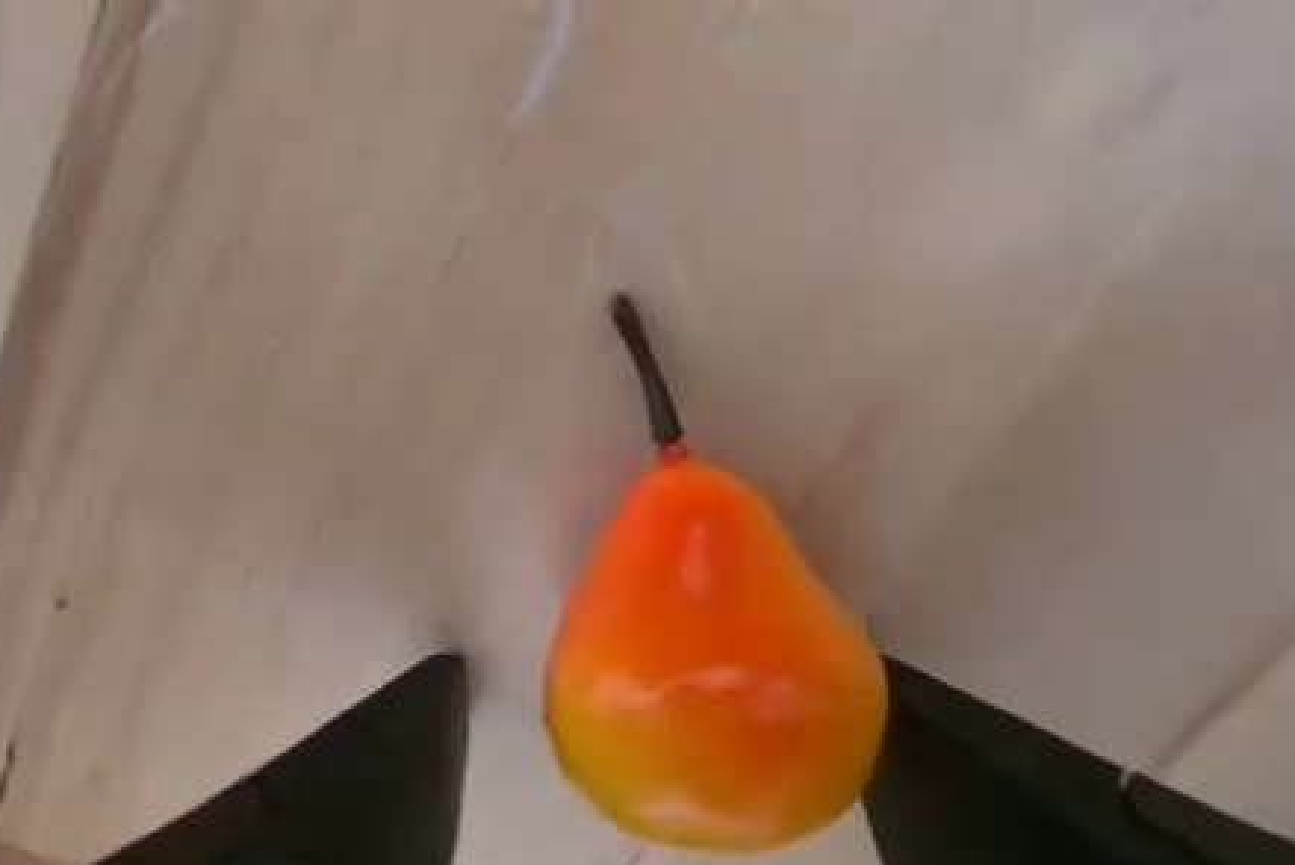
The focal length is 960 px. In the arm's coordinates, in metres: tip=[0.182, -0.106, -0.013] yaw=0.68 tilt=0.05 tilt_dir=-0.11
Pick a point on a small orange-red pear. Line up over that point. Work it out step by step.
Small orange-red pear: pixel (715, 665)
Going straight down, the gripper lands at: (665, 706)
Offset right in the picture ~ 0.001 m
Offset up in the picture ~ 0.020 m
Picture right, in the arm's axes = (cos(yaw), sin(yaw)) = (cos(0.68), sin(0.68)) = (0.778, 0.629)
Picture up, in the arm's axes = (-sin(yaw), cos(yaw)) = (-0.629, 0.778)
Move = offset right * picture right + offset up * picture up = 0.001 * (0.778, 0.629) + 0.020 * (-0.629, 0.778) = (-0.012, 0.016) m
Target = tip + move = (0.182, -0.106) + (-0.012, 0.016) = (0.170, -0.090) m
Length of the move = sqrt((-0.012)**2 + 0.016**2) = 0.02000 m
Lined up to begin with (within 0.02 m)? 0.02000 >= 0.02, so no
